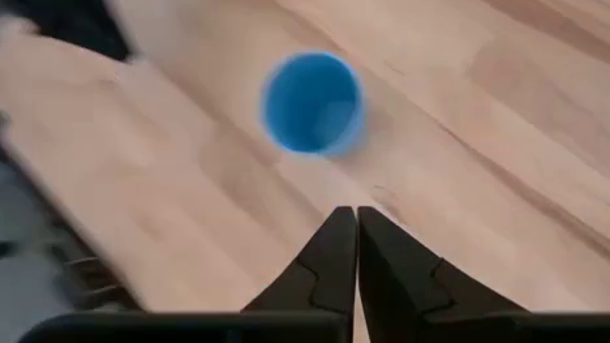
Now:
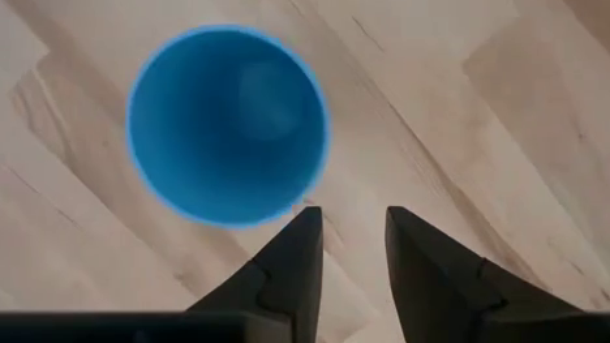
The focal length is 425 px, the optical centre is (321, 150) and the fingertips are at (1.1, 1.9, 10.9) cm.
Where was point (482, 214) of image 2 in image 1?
[512, 173]
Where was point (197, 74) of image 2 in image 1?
[296, 103]
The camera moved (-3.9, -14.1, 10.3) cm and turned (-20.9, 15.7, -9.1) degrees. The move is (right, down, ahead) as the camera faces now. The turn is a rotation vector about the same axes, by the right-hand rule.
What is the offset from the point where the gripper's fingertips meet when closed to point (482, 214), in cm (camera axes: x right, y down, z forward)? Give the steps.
Same point in image 1: (512, 173)
Lens distortion: small
Corrected for the turn = (512, 173) rotated by (20.9, -15.7, 9.1) degrees = (395, 38)
Disparity in y = 38 − 214 = -176 px
Pixels from centre = 38 − 150 = -112 px
Depth = (focal length × move down − pixels from centre × move ahead) ÷ disparity = (425 × (-14.1) − (-112) × 10.3) ÷ (-176) = (-5992.5 − (-1153.6)) ÷ (-176) = -4838.9 ÷ (-176) = 27.5 cm
Right of the camera = (x − centre x) × depth ÷ focal length = (482 − 321) × 27.5 ÷ 425 = 10.4 cm
Down from the camera = (y − centre y) × depth ÷ focal length = (214 − 150) × 27.5 ÷ 425 = 4.1 cm
Offset = (right, down, depth) − fingertips = (10.4, 4.1, 27.5) − (1.1, 1.9, 10.9) = (9.3, 2.2, 16.6) cm
Between the fingers? no
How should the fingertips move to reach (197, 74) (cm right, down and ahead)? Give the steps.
Same point in image 1: (296, 103)
Lens distortion: small
Corrected for the turn = (296, 103) rotated by (20.9, -15.7, 9.1) degrees = (186, -92)
Disparity in y = -92 − 74 = -166 px
Pixels from centre = -92 − 150 = -242 px
Depth = (focal length × move down − pixels from centre × move ahead) ÷ disparity = (425 × (-14.1) − (-242) × 10.3) ÷ (-166) = (-5992.5 − (-2492.6)) ÷ (-166) = -3499.9 ÷ (-166) = 21.1 cm
Right of the camera = (x − centre x) × depth ÷ focal length = (197 − 321) × 21.1 ÷ 425 = -6.2 cm
Down from the camera = (y − centre y) × depth ÷ focal length = (74 − 150) × 21.1 ÷ 425 = -3.8 cm
Offset = (right, down, depth) − fingertips = (-6.2, -3.8, 21.1) − (1.1, 1.9, 10.9) = (-7.3, -5.7, 10.2) cm
Between the fingers? no
